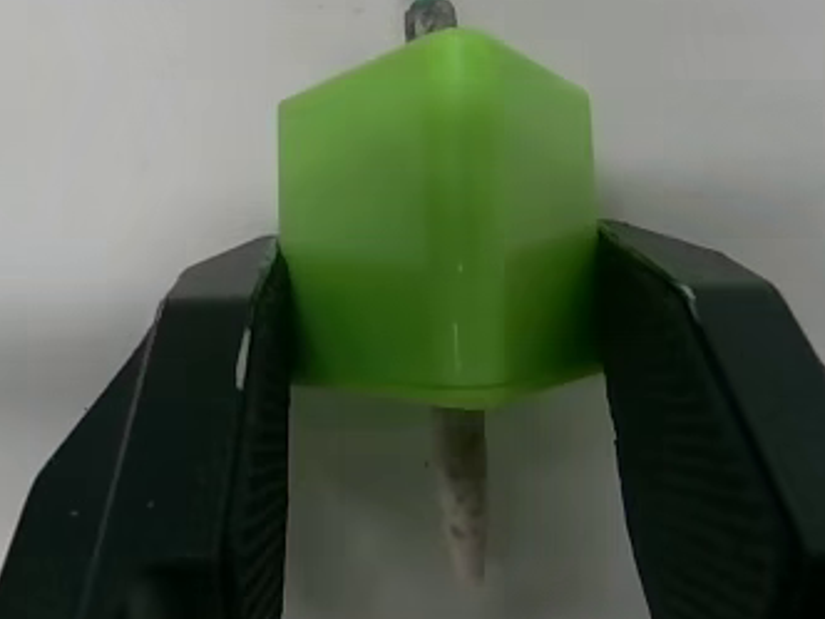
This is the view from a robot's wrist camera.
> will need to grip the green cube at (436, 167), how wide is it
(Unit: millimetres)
30
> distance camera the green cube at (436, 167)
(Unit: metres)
0.078
